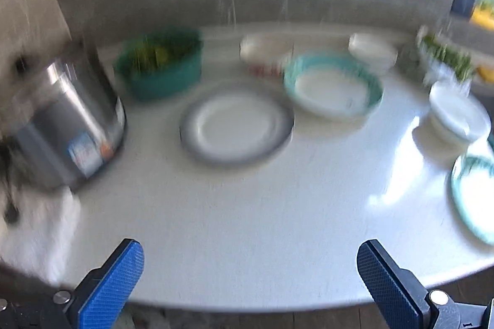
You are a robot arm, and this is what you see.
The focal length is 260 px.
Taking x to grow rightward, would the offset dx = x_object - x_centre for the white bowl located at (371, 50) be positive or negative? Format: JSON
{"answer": "positive"}
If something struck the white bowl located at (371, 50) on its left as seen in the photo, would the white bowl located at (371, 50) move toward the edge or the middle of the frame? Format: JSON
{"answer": "the edge"}
